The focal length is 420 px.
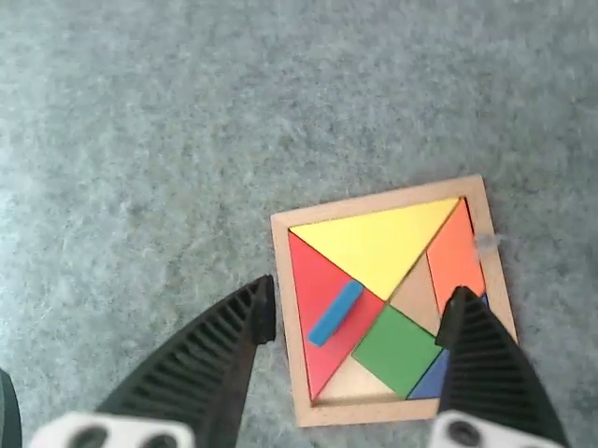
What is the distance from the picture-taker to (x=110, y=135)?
30.6cm

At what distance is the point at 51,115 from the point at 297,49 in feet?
0.648

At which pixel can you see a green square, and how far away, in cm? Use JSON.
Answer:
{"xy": [396, 351], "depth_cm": 23.2}

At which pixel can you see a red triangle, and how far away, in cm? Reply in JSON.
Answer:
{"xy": [310, 281], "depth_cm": 25.0}

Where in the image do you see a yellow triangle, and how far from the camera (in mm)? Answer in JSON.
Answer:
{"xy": [378, 243], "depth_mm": 241}

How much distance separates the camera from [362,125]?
0.257m

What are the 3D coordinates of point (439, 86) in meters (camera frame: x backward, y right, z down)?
(-0.247, 0.077, -0.081)

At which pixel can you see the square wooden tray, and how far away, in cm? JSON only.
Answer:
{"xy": [286, 306], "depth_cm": 25.4}

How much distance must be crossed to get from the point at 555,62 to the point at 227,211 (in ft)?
0.686

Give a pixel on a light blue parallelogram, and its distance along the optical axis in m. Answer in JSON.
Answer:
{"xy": [334, 313], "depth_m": 0.241}

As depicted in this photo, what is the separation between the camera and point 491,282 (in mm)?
224

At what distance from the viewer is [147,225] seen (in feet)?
0.942

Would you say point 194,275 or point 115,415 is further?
point 194,275

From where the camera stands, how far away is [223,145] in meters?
0.279

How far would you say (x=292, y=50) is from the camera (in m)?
0.276

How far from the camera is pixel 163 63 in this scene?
302mm

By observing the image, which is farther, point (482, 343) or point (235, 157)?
point (235, 157)

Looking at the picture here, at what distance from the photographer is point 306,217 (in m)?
0.254

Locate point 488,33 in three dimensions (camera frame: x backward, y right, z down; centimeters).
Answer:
(-24.4, 10.4, -11.0)

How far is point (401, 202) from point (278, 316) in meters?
0.101

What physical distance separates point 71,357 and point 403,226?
239 mm

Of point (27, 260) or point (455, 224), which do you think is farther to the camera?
point (27, 260)
